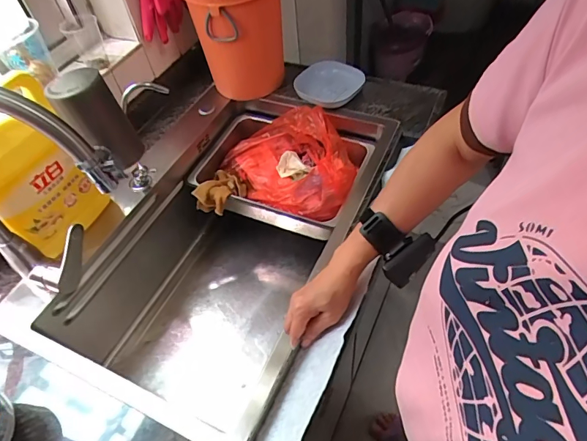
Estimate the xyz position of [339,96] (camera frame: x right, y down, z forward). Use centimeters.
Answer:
(10.0, -27.1, 90.4)

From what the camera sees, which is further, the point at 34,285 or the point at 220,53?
the point at 220,53

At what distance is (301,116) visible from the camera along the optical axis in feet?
2.820

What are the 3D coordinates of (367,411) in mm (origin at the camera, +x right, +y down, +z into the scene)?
(219, 562, 1221)

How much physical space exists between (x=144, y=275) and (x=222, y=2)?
1.760 feet

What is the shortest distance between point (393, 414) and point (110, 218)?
96.6 centimetres

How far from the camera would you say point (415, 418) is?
13.05 inches

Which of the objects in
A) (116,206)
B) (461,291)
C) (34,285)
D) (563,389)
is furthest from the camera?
(116,206)

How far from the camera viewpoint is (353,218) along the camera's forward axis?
0.703 metres

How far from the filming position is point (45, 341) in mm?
596

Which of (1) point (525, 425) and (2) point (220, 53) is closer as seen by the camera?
(1) point (525, 425)

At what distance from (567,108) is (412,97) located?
0.688 m

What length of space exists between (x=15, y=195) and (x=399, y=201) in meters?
0.527

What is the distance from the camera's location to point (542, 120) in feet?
0.879

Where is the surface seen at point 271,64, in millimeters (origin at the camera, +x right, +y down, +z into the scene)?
(-55, -395, 1047)

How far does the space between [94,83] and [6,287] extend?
0.436m

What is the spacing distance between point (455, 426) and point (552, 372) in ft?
0.283

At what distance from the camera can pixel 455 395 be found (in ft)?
0.890

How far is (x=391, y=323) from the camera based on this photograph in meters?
1.304

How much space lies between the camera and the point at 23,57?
69.9 centimetres

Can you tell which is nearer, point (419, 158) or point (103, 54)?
point (419, 158)

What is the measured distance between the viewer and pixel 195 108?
3.040 feet

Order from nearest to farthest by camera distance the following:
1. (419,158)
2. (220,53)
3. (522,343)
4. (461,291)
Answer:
(522,343), (461,291), (419,158), (220,53)
